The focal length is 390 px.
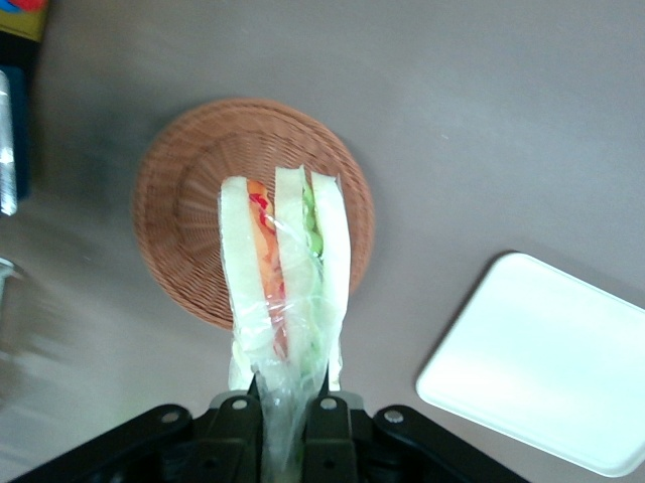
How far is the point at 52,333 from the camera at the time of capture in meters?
0.603

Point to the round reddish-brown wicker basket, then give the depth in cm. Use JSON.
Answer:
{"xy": [191, 201], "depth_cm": 50.7}

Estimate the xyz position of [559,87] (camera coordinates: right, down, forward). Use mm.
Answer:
(271, -185, 448)

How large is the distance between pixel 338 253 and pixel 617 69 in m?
0.478

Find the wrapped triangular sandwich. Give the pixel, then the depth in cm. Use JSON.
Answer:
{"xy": [285, 272], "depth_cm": 14.4}

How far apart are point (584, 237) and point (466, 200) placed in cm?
16.3

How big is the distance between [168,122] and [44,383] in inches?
19.12

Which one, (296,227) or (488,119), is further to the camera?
(488,119)

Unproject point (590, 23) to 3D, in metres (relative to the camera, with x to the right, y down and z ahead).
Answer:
(0.290, -0.245, 0.427)

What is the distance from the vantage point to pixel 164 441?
101mm

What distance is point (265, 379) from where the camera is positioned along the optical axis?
0.131 m

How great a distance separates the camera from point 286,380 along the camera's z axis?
0.126 m

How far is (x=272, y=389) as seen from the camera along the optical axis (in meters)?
0.126

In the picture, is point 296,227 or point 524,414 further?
point 524,414

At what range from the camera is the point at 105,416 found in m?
0.650

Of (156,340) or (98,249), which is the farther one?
(156,340)

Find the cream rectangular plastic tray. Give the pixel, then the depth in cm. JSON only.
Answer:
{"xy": [549, 377], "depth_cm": 57.2}

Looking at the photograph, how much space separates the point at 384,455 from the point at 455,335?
1.593 feet

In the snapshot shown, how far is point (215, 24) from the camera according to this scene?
0.449m

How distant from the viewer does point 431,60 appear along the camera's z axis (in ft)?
1.469
